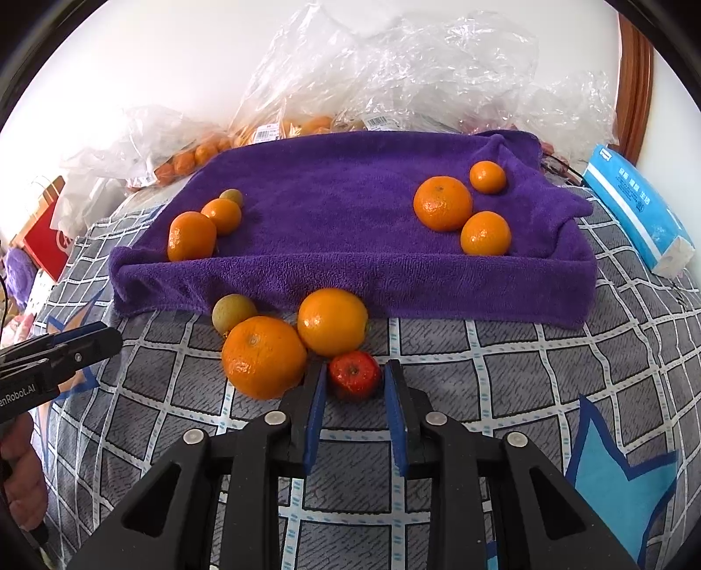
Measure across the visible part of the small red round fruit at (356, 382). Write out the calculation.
Real size ≈ 2.1 cm
Edge pixels: (348, 353), (362, 400)
Size in pixels = sqrt((362 - 348)^2 + (400 - 353)^2) = 49 px
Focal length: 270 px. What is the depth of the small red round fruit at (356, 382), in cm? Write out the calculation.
Distance = focal length * real size / size in pixels = 270 * 2.1 / 49 = 11.6 cm
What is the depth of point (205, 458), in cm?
5.8
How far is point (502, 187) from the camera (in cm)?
20.3
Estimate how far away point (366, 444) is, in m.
0.105
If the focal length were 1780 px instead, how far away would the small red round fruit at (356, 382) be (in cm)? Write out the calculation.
Distance = focal length * real size / size in pixels = 1780 * 2.1 / 49 = 76.3 cm
